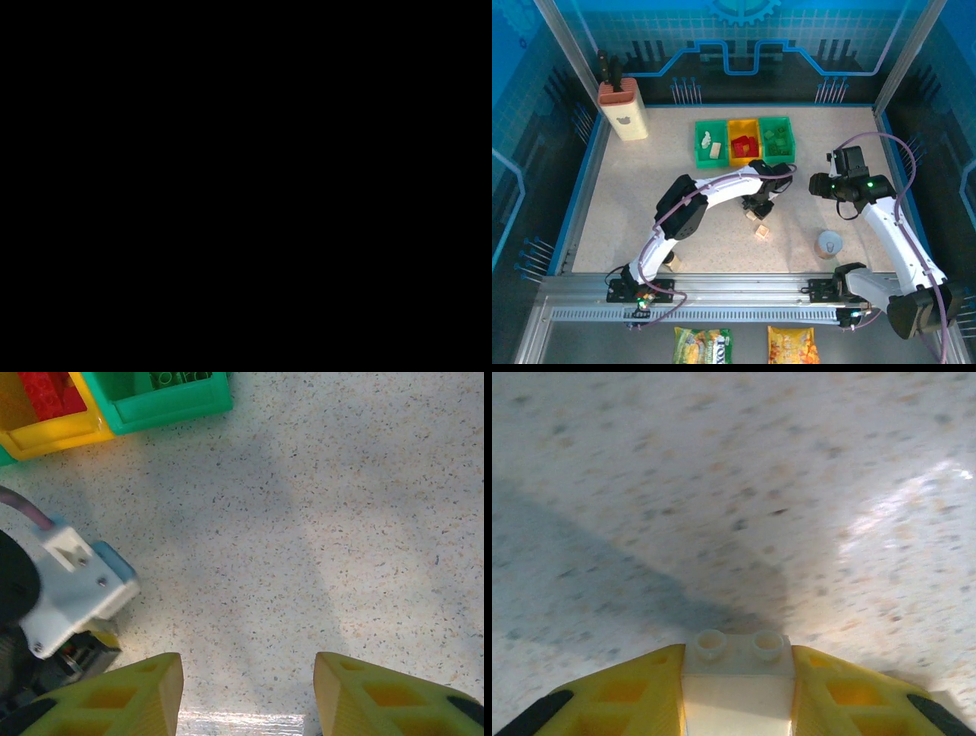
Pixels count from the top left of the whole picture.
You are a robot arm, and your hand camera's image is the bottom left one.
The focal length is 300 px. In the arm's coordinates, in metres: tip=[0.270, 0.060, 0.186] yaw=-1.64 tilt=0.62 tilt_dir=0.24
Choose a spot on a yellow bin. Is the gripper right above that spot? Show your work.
Yellow bin: pixel (52, 438)
Spot straight below the gripper: (288, 620)
Offset right in the picture ≈ -0.226 m
Offset up in the picture ≈ 0.180 m
Picture right, in the arm's axes = (cos(yaw), sin(yaw)) = (cos(-1.64), sin(-1.64)) = (-0.069, -0.998)
Picture up, in the arm's axes = (-sin(yaw), cos(yaw)) = (0.998, -0.069)
Move = offset right * picture right + offset up * picture up = -0.226 * (-0.069, -0.998) + 0.180 * (0.998, -0.069) = (0.195, 0.213) m
New position = tip + move = (0.270, 0.060) + (0.195, 0.213) = (0.465, 0.273) m
Distance to move = sqrt(0.195^2 + 0.213^2) = 0.289 m
Lined up (within 0.02 m)? 0.289 >= 0.02, so no
